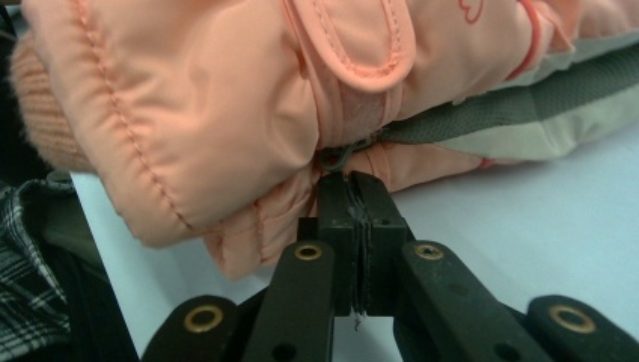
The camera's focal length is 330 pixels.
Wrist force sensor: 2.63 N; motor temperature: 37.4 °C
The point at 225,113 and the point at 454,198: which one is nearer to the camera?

The point at 225,113, I think.

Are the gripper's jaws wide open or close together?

Close together

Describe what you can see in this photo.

A black gripper with brass-coloured rings at its joints reaches toward a puffy peach-coloured garment with stitched seams and a rounded tab. Part of the garment shows a grey and pale lining. Some dark and plaid fabric is visible at the left edge.

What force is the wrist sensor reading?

2.63 N

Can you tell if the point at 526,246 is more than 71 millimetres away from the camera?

yes

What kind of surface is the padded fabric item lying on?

A plain white surface

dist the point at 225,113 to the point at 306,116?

Roughly 21 millimetres.

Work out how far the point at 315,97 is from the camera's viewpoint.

Close to 80 millimetres.

